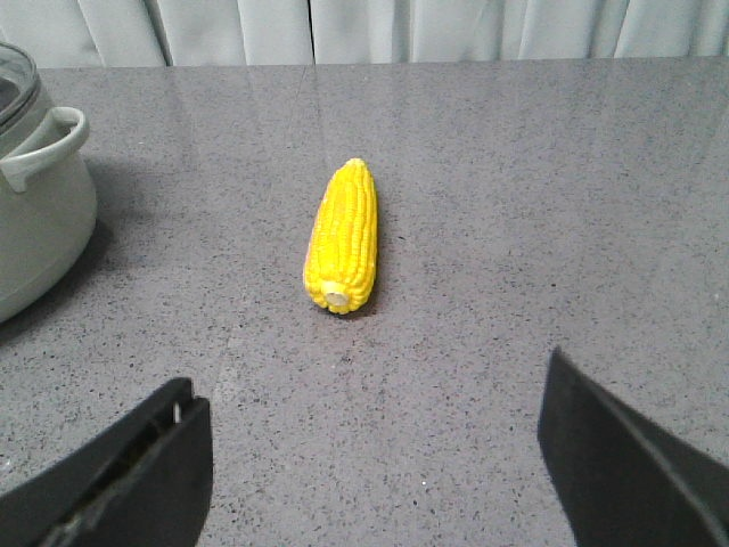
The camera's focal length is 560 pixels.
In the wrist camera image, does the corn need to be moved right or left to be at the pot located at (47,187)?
Left.
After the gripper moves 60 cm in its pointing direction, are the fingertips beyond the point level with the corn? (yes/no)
Yes.
